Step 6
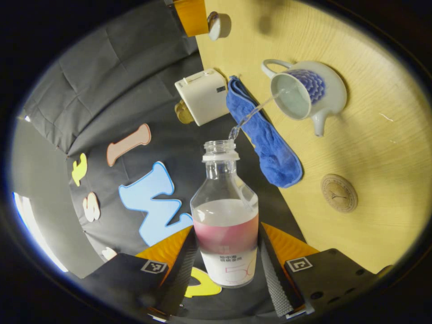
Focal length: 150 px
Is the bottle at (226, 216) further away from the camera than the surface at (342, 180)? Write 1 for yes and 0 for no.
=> 0
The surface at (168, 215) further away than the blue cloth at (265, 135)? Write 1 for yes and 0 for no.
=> 1
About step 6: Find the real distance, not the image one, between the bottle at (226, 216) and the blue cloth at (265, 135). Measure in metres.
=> 0.324 metres
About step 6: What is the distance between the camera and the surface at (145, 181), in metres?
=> 0.609 metres
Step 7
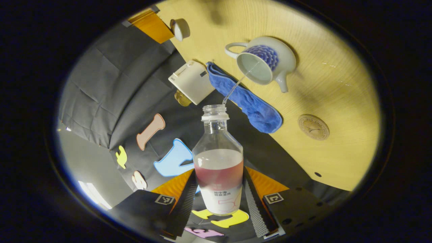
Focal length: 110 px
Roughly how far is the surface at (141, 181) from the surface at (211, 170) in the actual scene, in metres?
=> 0.933 metres
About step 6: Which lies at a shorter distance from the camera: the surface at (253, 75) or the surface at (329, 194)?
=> the surface at (329, 194)
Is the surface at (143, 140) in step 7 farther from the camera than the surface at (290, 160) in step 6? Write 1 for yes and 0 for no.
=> 1
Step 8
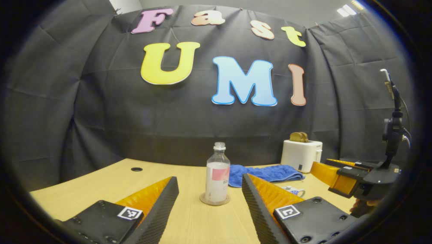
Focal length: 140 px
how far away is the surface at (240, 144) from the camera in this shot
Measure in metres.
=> 0.768 metres
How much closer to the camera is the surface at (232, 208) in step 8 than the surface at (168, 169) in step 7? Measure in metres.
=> 0.250 metres
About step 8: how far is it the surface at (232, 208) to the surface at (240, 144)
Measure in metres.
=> 0.463 metres
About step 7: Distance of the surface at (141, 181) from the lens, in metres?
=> 0.599 metres
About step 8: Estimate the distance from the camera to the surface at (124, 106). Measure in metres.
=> 0.710 metres
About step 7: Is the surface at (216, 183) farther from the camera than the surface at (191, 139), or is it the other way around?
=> the surface at (191, 139)
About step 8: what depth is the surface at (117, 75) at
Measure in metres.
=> 0.710 metres
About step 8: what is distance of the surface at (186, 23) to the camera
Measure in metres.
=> 0.773 metres
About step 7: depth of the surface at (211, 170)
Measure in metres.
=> 0.100 metres
